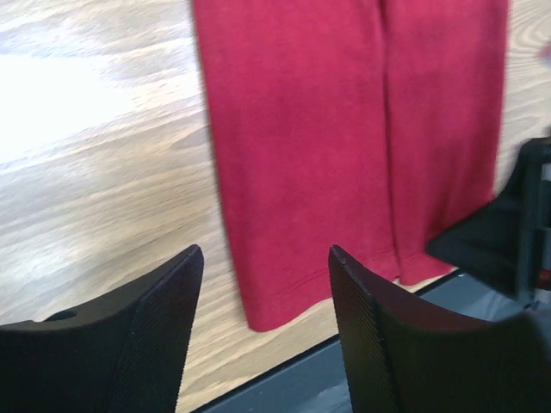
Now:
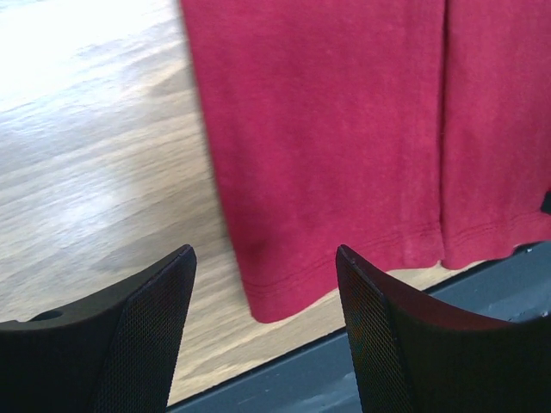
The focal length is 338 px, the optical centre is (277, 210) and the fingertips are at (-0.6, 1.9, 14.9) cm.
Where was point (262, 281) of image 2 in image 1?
[259, 294]
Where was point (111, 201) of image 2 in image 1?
[132, 231]
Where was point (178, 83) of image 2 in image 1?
[192, 141]
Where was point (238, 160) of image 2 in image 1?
[242, 196]
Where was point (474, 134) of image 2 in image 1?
[413, 178]
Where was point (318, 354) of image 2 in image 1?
[296, 372]
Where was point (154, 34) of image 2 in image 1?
[177, 106]
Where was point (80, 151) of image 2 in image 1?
[113, 189]
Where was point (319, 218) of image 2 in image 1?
[302, 243]
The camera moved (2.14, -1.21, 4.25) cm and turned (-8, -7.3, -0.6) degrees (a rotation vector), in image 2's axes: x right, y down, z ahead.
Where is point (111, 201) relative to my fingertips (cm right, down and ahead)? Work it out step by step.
In image 1: (132, 231)
Lens distortion: small
With the camera's turn undone = (132, 231) rotated by (8, 7.3, 0.6) degrees = (181, 183)
Disparity in x = 181 - 111 = 70 px
Pixels from centre = 181 - 277 = -96 px
Depth = (focal length · move right - pixels from centre · move ahead) / disparity = (338 · 2.14 - (-96) · 4.25) / 70 = (723.32 - (-408)) / 70 = 1131.32 / 70 = 16.2 cm
Right of the camera = (x - centre x) · depth / focal length = (111 - 277) · 16.2 / 338 = -8.0 cm
Down from the camera = (y - centre y) · depth / focal length = (201 - 210) · 16.2 / 338 = -0.4 cm
Offset = (right, down, depth) - fingertips = (-8.0, -0.4, 16.2) - (-0.6, 1.9, 14.9) = (-7.4, -2.3, 1.3) cm
Is that point where the fingertips would close? no
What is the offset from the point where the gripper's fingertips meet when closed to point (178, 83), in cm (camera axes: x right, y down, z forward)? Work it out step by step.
In image 1: (192, 141)
Lens distortion: small
With the camera's turn undone = (192, 141) rotated by (8, 7.3, 0.6) degrees = (235, 92)
Disparity in x = 235 - 178 = 57 px
Pixels from centre = 235 - 277 = -42 px
Depth = (focal length · move right - pixels from centre · move ahead) / disparity = (338 · 2.14 - (-42) · 4.25) / 57 = (723.32 - (-178.5)) / 57 = 901.82 / 57 = 15.8 cm
Right of the camera = (x - centre x) · depth / focal length = (178 - 277) · 15.8 / 338 = -4.6 cm
Down from the camera = (y - centre y) · depth / focal length = (83 - 210) · 15.8 / 338 = -5.9 cm
Offset = (right, down, depth) - fingertips = (-4.6, -5.9, 15.8) - (-0.6, 1.9, 14.9) = (-4.0, -7.8, 0.9) cm
Is that point where the fingertips would close? no
